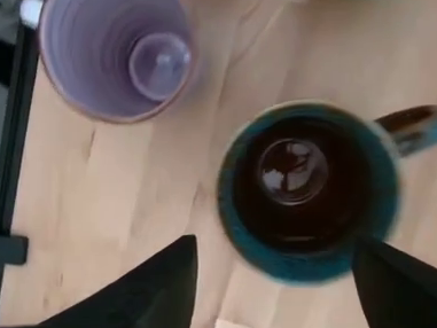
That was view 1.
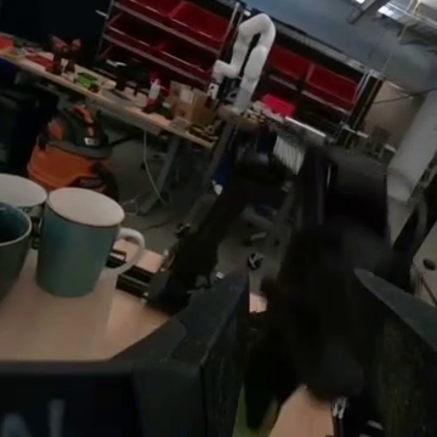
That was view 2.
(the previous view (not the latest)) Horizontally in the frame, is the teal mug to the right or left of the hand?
right
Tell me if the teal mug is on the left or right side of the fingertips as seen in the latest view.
left
